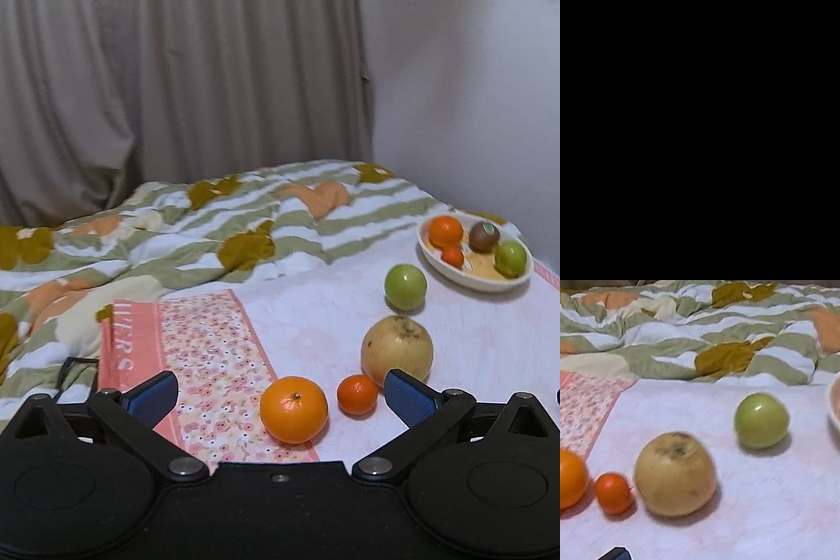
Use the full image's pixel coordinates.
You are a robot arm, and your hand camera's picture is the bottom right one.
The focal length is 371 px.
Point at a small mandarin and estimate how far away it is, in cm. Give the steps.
Position in the image: (614, 493)
Edge pixels: (604, 474), (623, 514)
Apparent span = √((623 − 604)² + (514 − 474)²) = 44 px
Actual span ≈ 3.9 cm
Depth = focal length × actual span ÷ apparent span = 371 × 3.9 ÷ 44 = 32.9 cm
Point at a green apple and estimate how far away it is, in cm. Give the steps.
Position in the image: (762, 421)
Edge pixels: (753, 393), (769, 448)
Apparent span = √((769 − 753)² + (448 − 393)²) = 57 px
Actual span ≈ 5.6 cm
Depth = focal length × actual span ÷ apparent span = 371 × 5.6 ÷ 57 = 36.4 cm
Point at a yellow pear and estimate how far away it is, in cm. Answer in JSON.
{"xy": [675, 474], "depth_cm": 28.9}
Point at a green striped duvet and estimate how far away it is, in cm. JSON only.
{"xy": [682, 324], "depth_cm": 102.2}
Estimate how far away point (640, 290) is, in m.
1.227
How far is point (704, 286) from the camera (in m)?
1.197
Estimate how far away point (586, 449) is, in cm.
39.0
